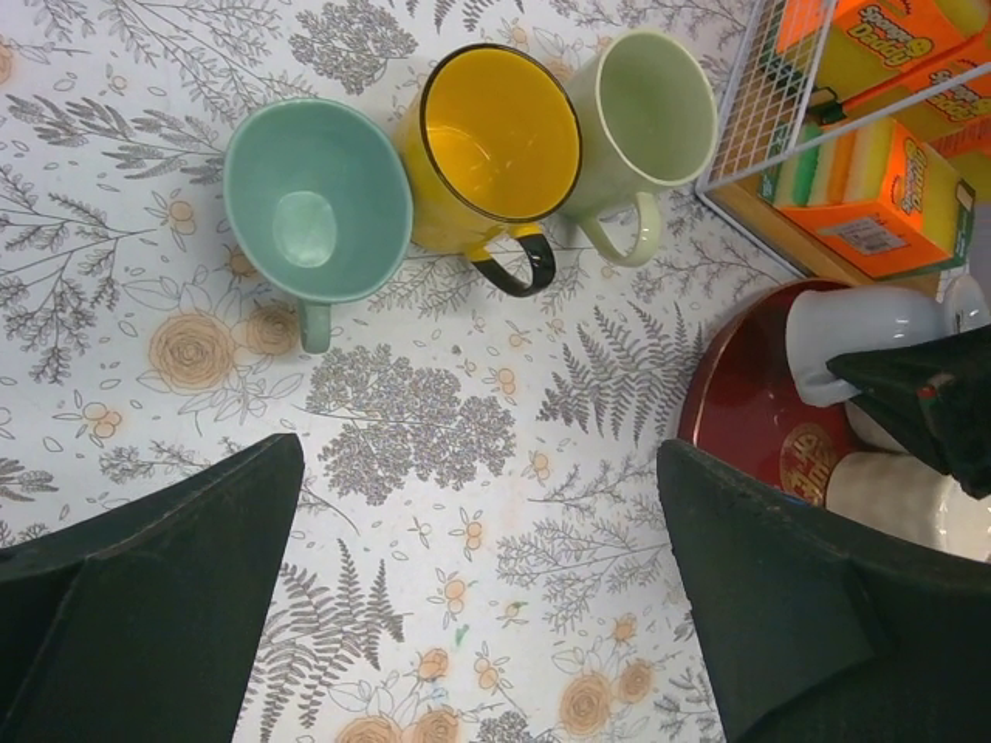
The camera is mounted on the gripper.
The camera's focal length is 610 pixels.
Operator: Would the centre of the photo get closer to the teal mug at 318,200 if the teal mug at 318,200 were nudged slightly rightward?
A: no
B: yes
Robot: B
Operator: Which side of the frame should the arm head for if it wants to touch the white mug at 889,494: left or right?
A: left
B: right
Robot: B
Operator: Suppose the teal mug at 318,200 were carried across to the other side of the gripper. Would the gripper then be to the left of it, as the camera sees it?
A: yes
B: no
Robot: A
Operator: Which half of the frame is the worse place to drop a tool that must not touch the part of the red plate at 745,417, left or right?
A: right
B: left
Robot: A
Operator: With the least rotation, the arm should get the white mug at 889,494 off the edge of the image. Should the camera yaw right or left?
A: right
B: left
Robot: B
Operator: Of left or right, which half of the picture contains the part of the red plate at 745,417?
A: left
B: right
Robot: B
